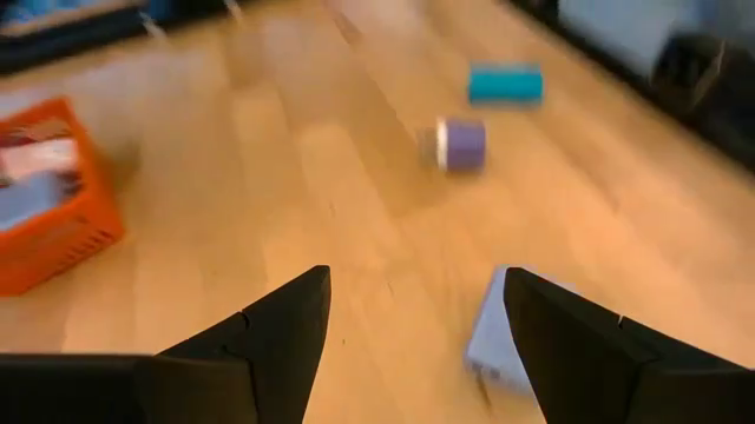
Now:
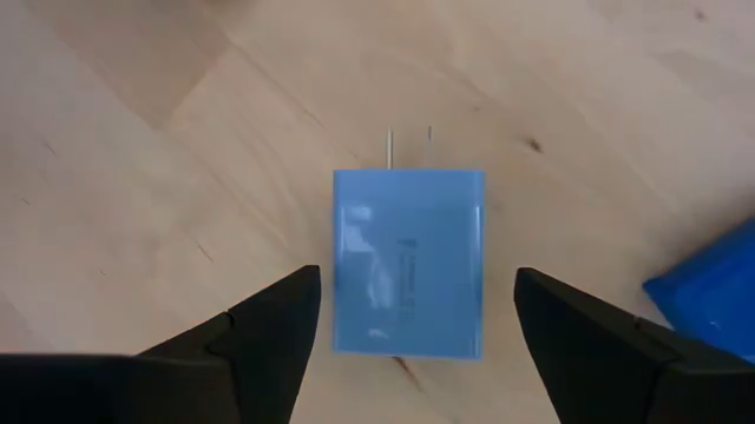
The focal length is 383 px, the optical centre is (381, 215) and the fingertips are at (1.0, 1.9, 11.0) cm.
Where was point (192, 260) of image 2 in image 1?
[381, 290]
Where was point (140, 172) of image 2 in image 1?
[374, 235]
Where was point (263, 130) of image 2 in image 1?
[452, 242]
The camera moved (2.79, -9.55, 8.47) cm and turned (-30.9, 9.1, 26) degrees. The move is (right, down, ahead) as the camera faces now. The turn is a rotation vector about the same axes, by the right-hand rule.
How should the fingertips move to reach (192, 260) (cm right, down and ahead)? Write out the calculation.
In image 1: (381, 290)
Lens distortion: small
With the camera's turn undone = (381, 290) rotated by (30.9, -9.1, -26) degrees = (305, 90)
Shift in y = 90 − 260 = -170 px
Pixels from centre = 90 − 215 = -125 px
Depth = (focal length × move down − pixels from centre × move ahead) / shift = (383 × (-9.55) − (-125) × 8.47) / (-170) = (-3657.65 − (-1058.75)) / (-170) = -2598.9 / (-170) = 15.3 cm
Right of the camera = (x − centre x) × depth / focal length = (192 − 381) × 15.3 / 383 = -7.6 cm
Down from the camera = (y − centre y) × depth / focal length = (260 − 215) × 15.3 / 383 = 1.8 cm
Offset = (right, down, depth) − fingertips = (-7.6, 1.8, 15.3) − (1.0, 1.9, 11.0) = (-8.6, -0.1, 4.3) cm
Is that point where the fingertips would close? no
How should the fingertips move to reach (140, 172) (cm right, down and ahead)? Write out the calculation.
In image 1: (374, 235)
Lens distortion: small
With the camera's turn undone = (374, 235) rotated by (30.9, -9.1, -26) degrees = (268, 35)
Shift in y = 35 − 172 = -137 px
Pixels from centre = 35 − 215 = -180 px
Depth = (focal length × move down − pixels from centre × move ahead) / shift = (383 × (-9.55) − (-180) × 8.47) / (-137) = (-3657.65 − (-1524.6)) / (-137) = -2133.05 / (-137) = 15.6 cm
Right of the camera = (x − centre x) × depth / focal length = (140 − 381) × 15.6 / 383 = -9.8 cm
Down from the camera = (y − centre y) × depth / focal length = (172 − 215) × 15.6 / 383 = -1.8 cm
Offset = (right, down, depth) − fingertips = (-9.8, -1.8, 15.6) − (1.0, 1.9, 11.0) = (-10.8, -3.7, 4.6) cm
Is that point where the fingertips would close? no
